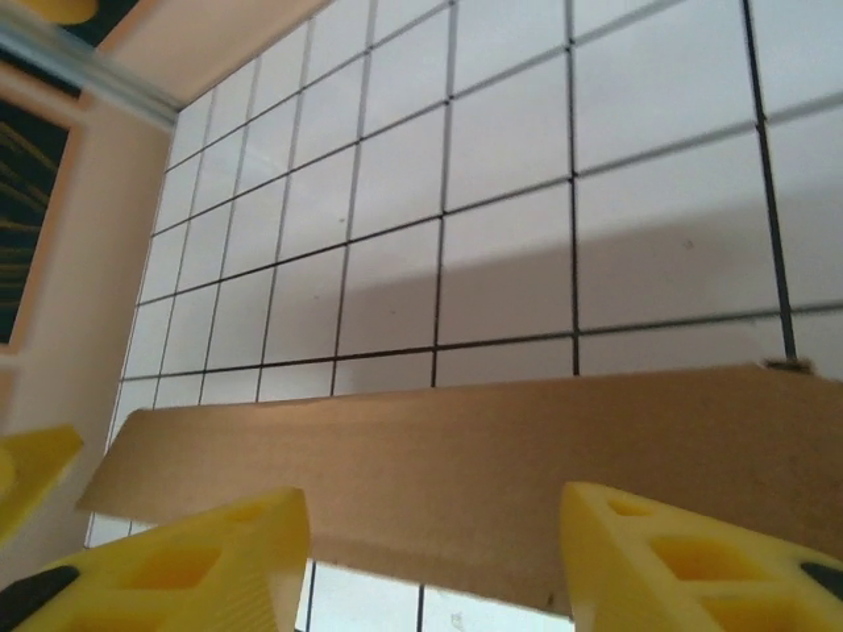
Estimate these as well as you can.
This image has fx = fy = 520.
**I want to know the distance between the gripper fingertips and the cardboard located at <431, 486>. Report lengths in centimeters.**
7.9 cm

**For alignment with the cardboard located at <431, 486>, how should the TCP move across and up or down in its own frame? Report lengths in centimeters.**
0.1 cm right, 5.2 cm down

